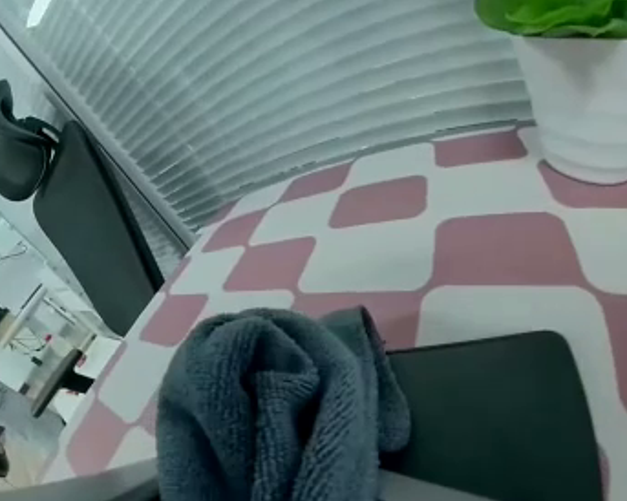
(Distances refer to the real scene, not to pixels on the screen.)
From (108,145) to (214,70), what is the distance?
0.300 metres

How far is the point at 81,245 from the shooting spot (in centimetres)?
47.7

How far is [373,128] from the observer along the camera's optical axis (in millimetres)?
352

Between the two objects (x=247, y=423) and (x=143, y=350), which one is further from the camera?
(x=143, y=350)

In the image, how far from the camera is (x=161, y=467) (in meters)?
0.048

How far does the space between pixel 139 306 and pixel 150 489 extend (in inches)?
20.89

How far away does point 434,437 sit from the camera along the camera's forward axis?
0.289 ft

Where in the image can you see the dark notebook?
(514, 412)

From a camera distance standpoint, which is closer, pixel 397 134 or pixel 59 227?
pixel 397 134

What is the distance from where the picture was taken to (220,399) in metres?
0.057

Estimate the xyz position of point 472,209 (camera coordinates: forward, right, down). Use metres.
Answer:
(0.200, 0.115, -0.032)

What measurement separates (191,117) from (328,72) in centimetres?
22.5

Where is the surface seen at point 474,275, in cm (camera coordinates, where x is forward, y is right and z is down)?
(15.6, 9.3, 1.1)

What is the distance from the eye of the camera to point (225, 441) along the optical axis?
52 mm

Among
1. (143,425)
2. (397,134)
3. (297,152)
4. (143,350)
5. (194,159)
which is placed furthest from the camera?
(194,159)

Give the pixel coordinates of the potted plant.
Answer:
[587, 10]

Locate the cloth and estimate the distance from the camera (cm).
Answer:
[275,412], 6.0 cm

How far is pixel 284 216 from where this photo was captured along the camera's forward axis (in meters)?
0.311

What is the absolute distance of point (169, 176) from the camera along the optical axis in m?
0.508

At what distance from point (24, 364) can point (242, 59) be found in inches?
114.06
